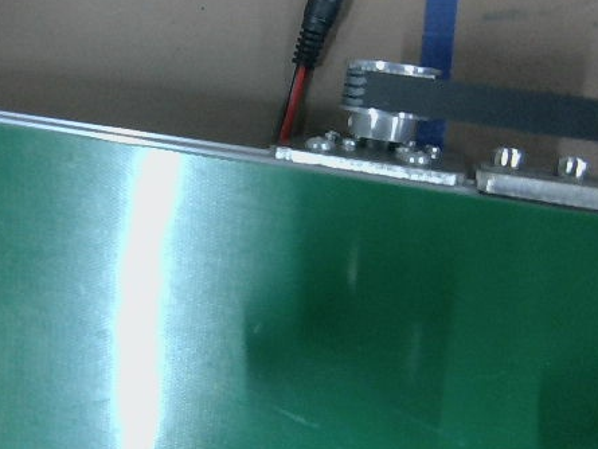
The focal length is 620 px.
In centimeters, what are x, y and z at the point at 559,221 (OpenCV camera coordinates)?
(5.9, -0.1, 14.6)

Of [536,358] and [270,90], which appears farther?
[270,90]

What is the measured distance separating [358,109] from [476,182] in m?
0.04

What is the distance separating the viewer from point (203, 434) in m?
0.18

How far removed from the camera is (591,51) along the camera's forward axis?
20.2 centimetres

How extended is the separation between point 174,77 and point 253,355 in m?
0.11

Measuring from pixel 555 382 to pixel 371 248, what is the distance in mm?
55

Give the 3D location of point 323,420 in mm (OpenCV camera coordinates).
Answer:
(6, 53, 168)

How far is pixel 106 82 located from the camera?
0.23 metres

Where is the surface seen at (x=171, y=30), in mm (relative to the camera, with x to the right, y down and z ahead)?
(-47, -71, 227)

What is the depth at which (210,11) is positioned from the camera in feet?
0.73

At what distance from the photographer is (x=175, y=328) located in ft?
0.56

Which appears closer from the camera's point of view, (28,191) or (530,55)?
(28,191)

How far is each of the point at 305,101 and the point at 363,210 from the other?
0.08 m

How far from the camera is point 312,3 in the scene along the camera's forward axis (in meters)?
0.21

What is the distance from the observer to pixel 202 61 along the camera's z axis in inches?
8.91

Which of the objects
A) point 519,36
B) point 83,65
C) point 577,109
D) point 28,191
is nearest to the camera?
point 577,109

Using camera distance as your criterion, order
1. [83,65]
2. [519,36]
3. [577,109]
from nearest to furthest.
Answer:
[577,109] → [519,36] → [83,65]

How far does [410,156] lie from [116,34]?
0.434ft

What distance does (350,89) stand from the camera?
0.587 ft

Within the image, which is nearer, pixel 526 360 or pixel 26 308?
pixel 526 360

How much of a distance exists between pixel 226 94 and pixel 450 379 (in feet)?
0.42

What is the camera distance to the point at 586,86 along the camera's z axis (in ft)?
0.67
